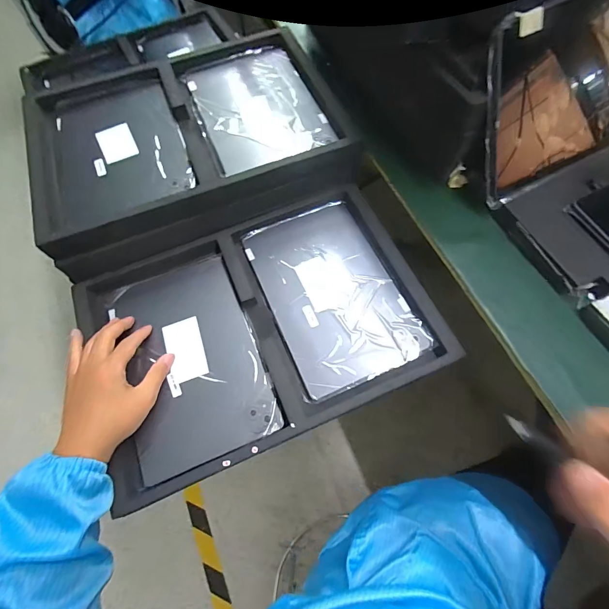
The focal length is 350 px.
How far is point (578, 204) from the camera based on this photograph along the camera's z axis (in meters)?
0.394

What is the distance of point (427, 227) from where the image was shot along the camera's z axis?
0.429 metres

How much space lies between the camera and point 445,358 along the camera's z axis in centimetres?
42.2

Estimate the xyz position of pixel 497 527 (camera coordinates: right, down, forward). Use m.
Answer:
(0.257, 0.297, 0.462)

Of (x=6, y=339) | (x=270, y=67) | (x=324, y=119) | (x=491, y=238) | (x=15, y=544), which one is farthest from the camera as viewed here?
(x=6, y=339)

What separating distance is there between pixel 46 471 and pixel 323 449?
80.9 centimetres

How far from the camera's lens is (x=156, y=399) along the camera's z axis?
16.07 inches

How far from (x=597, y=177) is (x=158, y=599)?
1.232 metres

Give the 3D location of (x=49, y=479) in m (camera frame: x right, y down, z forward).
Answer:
(-0.238, 0.163, 0.324)

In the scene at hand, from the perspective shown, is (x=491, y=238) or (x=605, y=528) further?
(x=491, y=238)

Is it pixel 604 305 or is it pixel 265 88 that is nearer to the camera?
pixel 604 305

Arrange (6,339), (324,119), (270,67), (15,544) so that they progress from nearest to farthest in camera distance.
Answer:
1. (15,544)
2. (324,119)
3. (270,67)
4. (6,339)

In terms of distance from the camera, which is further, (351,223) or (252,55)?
(252,55)

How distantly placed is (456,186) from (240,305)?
325 mm

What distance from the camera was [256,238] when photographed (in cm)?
51.3

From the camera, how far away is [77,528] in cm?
30.8

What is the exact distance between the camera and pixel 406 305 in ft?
1.519

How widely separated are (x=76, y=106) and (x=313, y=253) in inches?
16.72

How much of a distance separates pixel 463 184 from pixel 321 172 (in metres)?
0.198

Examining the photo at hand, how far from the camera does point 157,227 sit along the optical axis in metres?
0.459

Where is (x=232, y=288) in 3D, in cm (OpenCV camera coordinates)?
(-9.8, -2.2, 47.4)

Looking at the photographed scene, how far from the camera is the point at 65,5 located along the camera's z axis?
829 mm

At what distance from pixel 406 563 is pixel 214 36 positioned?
3.441 ft
